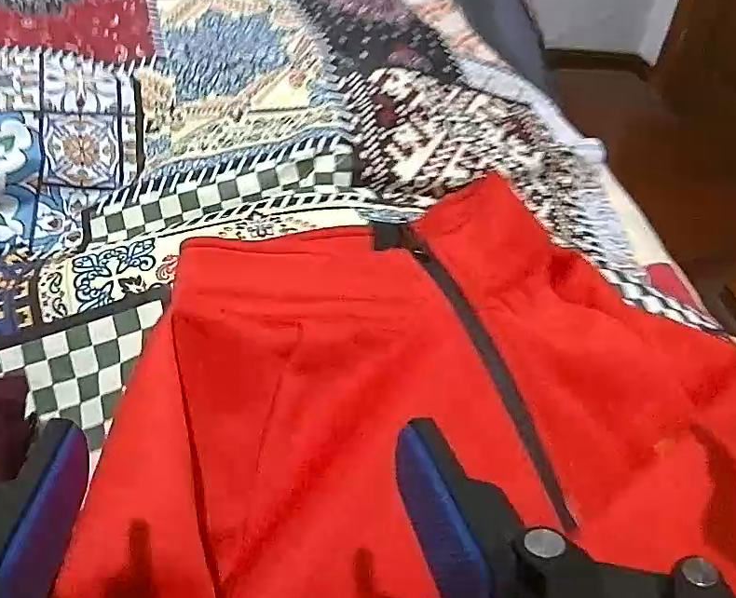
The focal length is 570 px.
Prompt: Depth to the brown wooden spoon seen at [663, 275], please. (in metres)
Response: I can't answer that: there isn't a brown wooden spoon in the photo.

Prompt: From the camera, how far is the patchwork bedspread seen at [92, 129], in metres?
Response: 0.404 m

